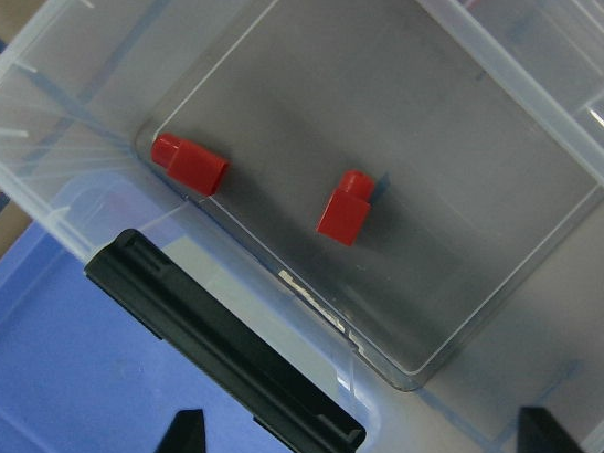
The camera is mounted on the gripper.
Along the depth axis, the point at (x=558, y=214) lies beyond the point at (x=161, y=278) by 15.5 cm.
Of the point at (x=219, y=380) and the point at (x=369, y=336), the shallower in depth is the point at (x=219, y=380).
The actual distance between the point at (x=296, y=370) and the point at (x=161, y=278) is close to 9.0 cm.
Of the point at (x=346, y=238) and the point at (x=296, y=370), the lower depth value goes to the point at (x=296, y=370).
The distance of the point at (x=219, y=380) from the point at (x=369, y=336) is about 20.1 cm.
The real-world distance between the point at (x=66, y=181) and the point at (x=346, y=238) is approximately 20.1 cm.
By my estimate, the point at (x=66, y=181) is 30.8 cm from the camera.
